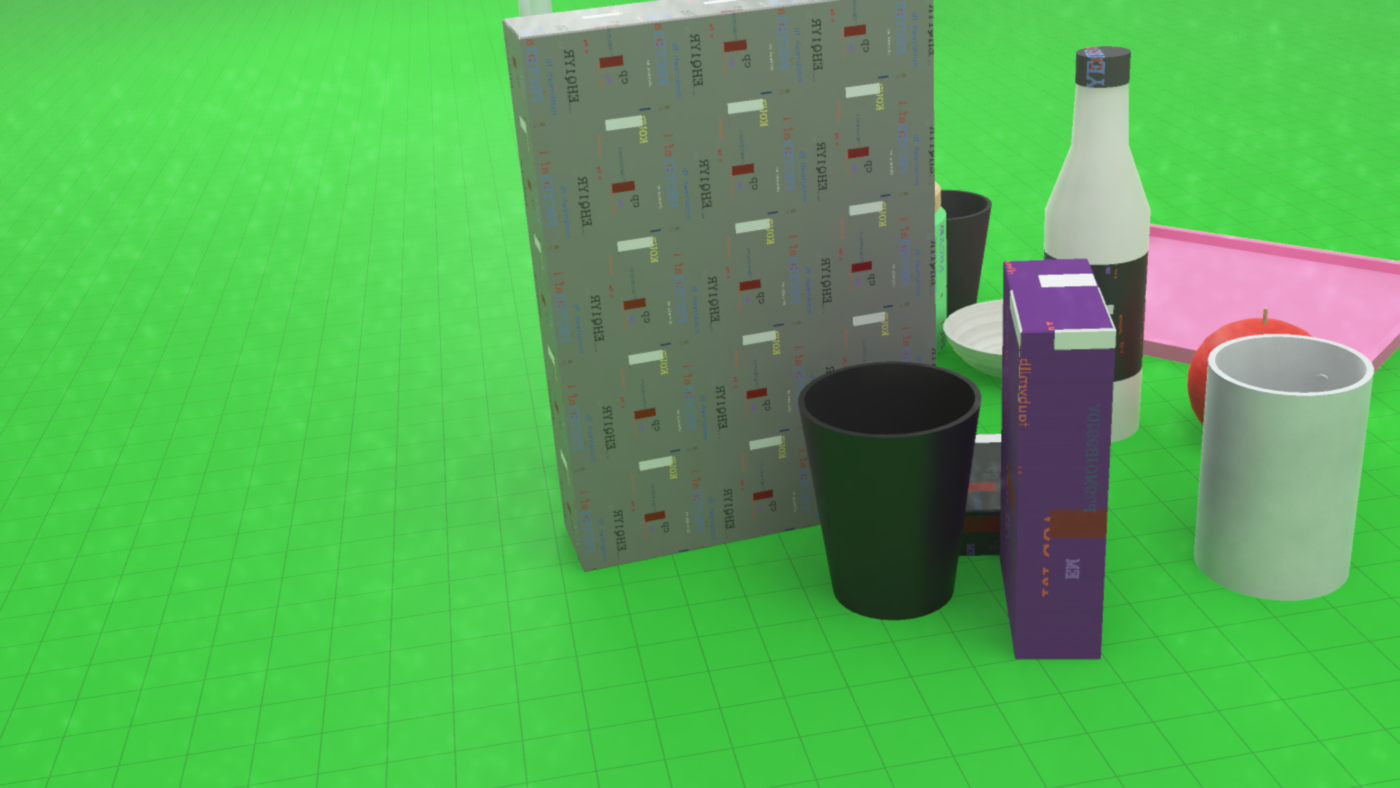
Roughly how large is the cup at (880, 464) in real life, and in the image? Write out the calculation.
Real span ≈ 13.0 cm
Endpoints: (859, 614), (895, 362)
Apparent span = sqrt((895 - 859)^2 + (614 - 362)^2) = 255 px
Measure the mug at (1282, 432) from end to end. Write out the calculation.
Real span ≈ 13.3 cm
Endpoints: (1263, 597), (1294, 335)
Apparent span = sqrt((1294 - 1263)^2 + (597 - 335)^2) = 264 px
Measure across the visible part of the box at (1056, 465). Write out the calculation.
Real span ≈ 18.8 cm
Endpoints: (1055, 658), (1059, 259)
Apparent span = sqrt((1059 - 1055)^2 + (658 - 259)^2) = 399 px
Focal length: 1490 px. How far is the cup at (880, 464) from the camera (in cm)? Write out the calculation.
Depth = focal length * real span / apparent span = 1490 * 13.0 / 255 = 76.0 cm
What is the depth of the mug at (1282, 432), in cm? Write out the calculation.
Depth = focal length * real span / apparent span = 1490 * 13.3 / 264 = 75.1 cm
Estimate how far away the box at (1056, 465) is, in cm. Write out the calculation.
Depth = focal length * real span / apparent span = 1490 * 18.8 / 399 = 70.2 cm
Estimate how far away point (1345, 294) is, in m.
1.088
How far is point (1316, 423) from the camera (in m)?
0.698
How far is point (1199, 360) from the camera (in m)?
0.874
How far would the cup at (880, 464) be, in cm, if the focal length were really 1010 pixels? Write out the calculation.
Depth = focal length * real span / apparent span = 1010 * 13.0 / 255 = 51.5 cm
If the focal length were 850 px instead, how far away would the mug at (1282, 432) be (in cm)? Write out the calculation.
Depth = focal length * real span / apparent span = 850 * 13.3 / 264 = 42.8 cm
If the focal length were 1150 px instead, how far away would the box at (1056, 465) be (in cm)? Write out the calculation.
Depth = focal length * real span / apparent span = 1150 * 18.8 / 399 = 54.2 cm
